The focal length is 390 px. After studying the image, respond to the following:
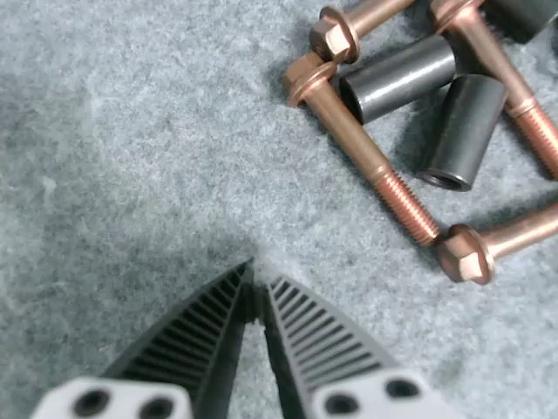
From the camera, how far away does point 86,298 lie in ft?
0.462

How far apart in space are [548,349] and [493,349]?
18 millimetres

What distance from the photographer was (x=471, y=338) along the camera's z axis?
130mm

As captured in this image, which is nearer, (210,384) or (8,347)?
(210,384)

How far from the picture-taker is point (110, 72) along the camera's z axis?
0.148 metres

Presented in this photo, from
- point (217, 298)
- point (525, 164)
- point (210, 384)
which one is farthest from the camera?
point (525, 164)

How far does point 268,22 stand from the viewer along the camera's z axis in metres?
0.145

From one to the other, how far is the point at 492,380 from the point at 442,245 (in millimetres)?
48

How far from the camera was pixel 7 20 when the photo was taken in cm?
15.4

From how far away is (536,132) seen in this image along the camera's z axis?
129mm

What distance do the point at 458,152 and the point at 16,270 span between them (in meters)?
0.158

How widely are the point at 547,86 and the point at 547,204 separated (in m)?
0.041

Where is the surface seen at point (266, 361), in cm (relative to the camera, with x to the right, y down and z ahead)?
(-0.5, 5.2, 13.5)

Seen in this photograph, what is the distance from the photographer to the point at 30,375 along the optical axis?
0.458 feet

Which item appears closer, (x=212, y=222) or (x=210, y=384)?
(x=210, y=384)

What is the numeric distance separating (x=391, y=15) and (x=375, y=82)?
28 mm

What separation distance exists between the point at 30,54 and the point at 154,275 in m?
0.098

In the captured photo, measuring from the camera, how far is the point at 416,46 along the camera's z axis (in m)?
0.128

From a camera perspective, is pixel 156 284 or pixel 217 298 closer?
pixel 217 298

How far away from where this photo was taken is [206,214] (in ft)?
0.461

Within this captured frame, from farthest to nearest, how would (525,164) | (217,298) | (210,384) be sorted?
(525,164) > (217,298) > (210,384)

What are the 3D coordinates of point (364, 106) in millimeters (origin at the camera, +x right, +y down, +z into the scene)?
(27, -33, 127)

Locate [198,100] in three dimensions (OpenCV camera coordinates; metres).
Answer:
(-0.030, -0.040, 0.144)
